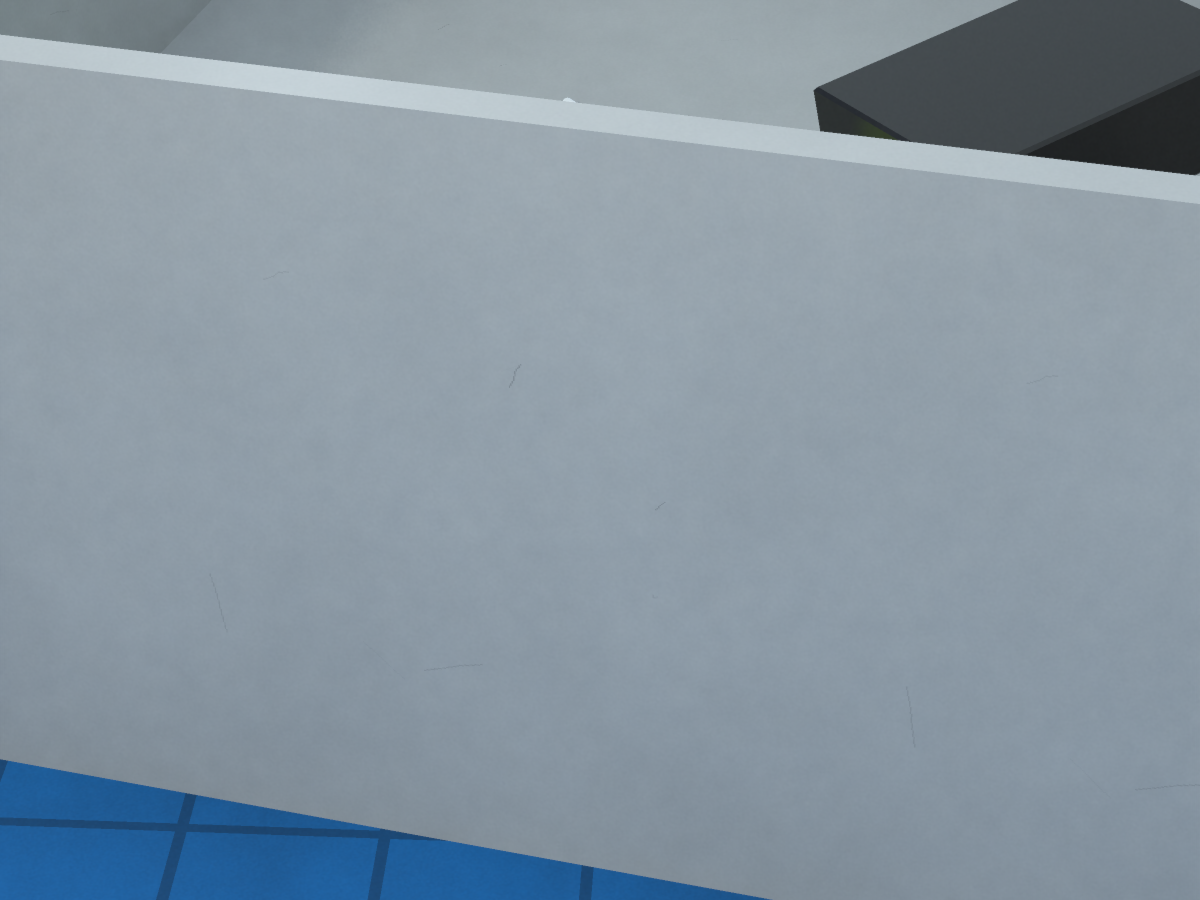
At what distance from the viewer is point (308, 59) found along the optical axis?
87.7 cm

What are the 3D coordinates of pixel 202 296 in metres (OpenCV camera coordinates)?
(-0.075, -0.029, 0.499)

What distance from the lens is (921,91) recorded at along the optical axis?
56.6cm

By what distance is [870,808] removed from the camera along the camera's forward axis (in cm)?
52.3

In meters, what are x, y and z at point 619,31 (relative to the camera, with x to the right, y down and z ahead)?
(0.007, -0.142, 0.896)

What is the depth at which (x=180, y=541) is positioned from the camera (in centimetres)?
53.3

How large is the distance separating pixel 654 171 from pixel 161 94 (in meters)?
0.092

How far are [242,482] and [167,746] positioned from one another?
0.075 m

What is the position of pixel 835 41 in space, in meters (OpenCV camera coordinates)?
(0.079, -0.138, 0.889)

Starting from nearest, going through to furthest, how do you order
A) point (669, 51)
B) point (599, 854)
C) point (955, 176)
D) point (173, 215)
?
point (955, 176)
point (173, 215)
point (599, 854)
point (669, 51)

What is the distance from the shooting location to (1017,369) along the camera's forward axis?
1.514ft

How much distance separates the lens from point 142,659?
1.814 feet

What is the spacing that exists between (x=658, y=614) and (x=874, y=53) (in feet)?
1.355

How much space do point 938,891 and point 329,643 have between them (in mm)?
133

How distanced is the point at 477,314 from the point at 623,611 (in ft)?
0.224

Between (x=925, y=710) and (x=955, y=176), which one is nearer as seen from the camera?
(x=955, y=176)

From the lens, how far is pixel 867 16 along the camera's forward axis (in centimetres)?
90.7

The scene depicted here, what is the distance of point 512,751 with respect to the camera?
0.540 meters

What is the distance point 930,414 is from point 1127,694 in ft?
0.225

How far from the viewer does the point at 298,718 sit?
0.550 meters

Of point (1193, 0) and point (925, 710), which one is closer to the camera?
point (925, 710)

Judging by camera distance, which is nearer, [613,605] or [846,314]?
[846,314]

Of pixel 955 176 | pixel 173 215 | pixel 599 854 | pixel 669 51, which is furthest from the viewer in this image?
pixel 669 51
